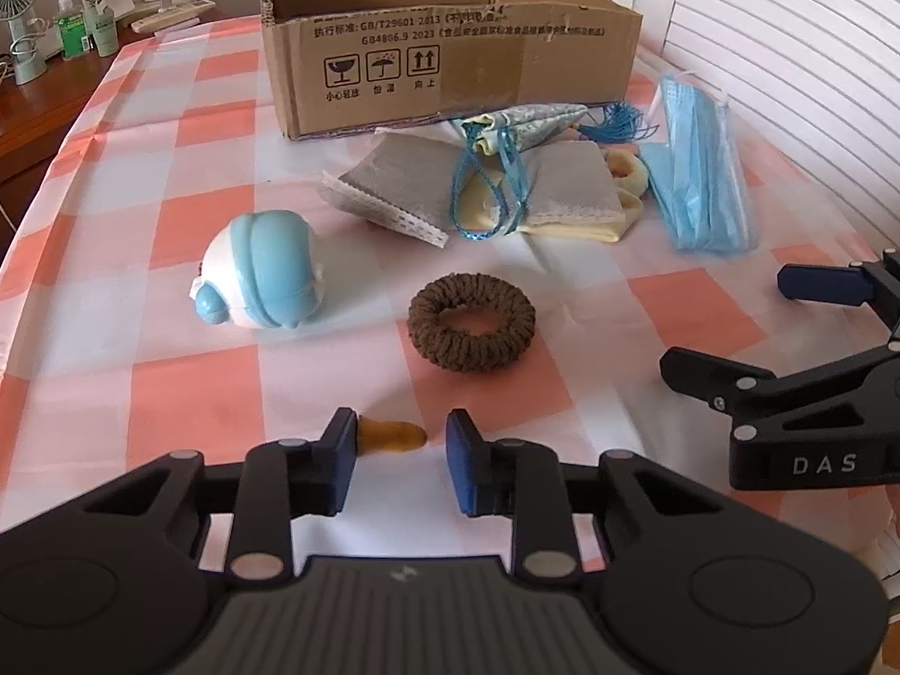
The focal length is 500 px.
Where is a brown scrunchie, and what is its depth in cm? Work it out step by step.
Position in the image: (451, 349)
Endpoints: (407, 322), (534, 322)
Apparent size = 534 − 407 = 127 px
Actual size ≈ 4.8 cm
Distance from the camera = focal length × actual size / apparent size = 500 × 4.8 / 127 = 18.9 cm
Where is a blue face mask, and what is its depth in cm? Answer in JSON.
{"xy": [696, 172], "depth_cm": 21.5}
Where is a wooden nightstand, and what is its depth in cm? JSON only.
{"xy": [17, 133], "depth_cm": 45.7}
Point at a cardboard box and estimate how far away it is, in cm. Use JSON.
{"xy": [373, 39], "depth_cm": 25.2}
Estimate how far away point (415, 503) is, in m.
0.15
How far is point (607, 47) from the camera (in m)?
0.29
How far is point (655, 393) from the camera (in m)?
0.18
